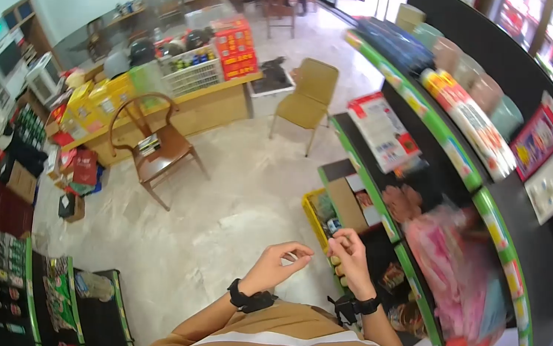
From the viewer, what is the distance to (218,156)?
1.861 metres

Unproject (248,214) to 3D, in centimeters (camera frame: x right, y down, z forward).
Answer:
(-20.4, 30.6, 165.7)

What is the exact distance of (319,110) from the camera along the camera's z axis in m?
1.744

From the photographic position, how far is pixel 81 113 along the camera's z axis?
1.234 metres

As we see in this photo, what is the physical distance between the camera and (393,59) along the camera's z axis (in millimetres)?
475

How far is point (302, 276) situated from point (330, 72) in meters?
1.546

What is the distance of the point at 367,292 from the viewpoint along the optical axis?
401mm

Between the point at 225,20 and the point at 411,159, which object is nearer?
the point at 411,159

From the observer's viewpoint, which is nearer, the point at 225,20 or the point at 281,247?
the point at 281,247

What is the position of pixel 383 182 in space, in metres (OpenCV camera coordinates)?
(0.386, 0.039, 0.760)

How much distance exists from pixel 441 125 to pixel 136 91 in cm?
173.6

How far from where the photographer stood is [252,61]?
155.2cm

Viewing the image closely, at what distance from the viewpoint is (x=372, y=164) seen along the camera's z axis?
2.688ft

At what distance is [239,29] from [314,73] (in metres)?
0.659

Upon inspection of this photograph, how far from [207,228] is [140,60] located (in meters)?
1.344

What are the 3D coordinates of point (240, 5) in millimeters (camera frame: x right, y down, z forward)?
(-608, -2859, 3116)

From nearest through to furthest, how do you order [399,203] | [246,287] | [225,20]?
[246,287]
[399,203]
[225,20]

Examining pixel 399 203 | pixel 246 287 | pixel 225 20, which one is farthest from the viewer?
pixel 225 20

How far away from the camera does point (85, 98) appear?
45.43 inches

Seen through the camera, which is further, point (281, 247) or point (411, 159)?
point (411, 159)

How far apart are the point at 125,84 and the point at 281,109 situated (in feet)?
4.039

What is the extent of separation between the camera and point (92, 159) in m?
1.594

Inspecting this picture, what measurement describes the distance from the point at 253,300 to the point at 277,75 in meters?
2.116
